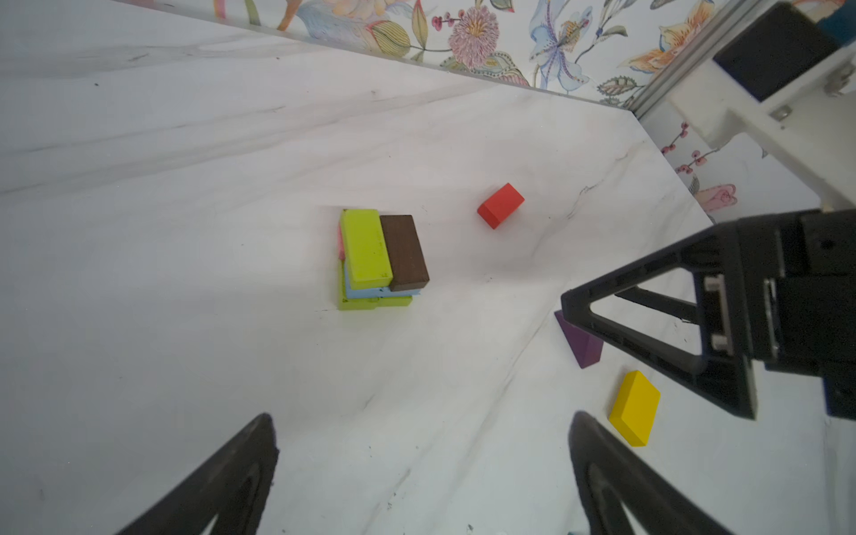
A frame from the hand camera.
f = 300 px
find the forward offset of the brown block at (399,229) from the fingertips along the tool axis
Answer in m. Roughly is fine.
The forward distance from the fingertips along the gripper's axis to the brown block at (399,229) is 0.17 meters.
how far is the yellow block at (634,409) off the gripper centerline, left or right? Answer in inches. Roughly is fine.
The lateral move that lines the hand up with the yellow block at (634,409) is 8 inches right.
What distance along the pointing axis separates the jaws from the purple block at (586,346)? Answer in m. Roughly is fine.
Along where the gripper points, the separation between its tips and the purple block at (586,346) is 0.17 meters.
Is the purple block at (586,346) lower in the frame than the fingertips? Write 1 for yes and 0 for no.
0.
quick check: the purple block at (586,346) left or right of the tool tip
The purple block at (586,346) is positioned to the gripper's right.
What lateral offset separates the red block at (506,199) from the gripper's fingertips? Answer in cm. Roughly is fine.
The sideways correction needed to align the end effector with the red block at (506,199) is 10 centimeters right.
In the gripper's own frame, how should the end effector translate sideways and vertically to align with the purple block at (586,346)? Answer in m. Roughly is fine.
To center the purple block at (586,346) on the tool axis, the gripper moves 0.16 meters right and 0.12 meters down.
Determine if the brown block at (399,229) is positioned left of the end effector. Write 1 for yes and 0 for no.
1
